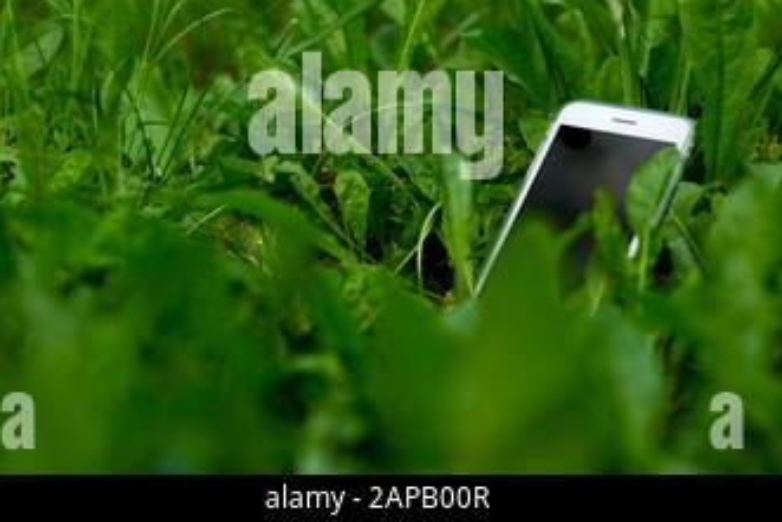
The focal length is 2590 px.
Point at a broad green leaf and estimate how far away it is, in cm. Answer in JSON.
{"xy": [719, 55], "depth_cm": 132.1}
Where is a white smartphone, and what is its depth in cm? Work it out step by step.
Pixel: (591, 166)
Opposite edges: (476, 286), (672, 114)
Span in pixels = sqrt((672 - 476)^2 + (286 - 114)^2) = 261 px
Actual span: about 13.0 cm
Depth = focal length * actual span / span in pixels = 2590 * 13.0 / 261 = 129.0 cm
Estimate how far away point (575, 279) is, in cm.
124.5
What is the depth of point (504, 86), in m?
1.42
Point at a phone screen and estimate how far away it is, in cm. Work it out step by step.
Pixel: (584, 178)
Opposite edges: (516, 223), (643, 138)
Span in pixels = sqrt((643 - 516)^2 + (223 - 138)^2) = 153 px
Actual span: about 7.6 cm
Depth = focal length * actual span / span in pixels = 2590 * 7.6 / 153 = 128.7 cm
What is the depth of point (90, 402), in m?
1.07
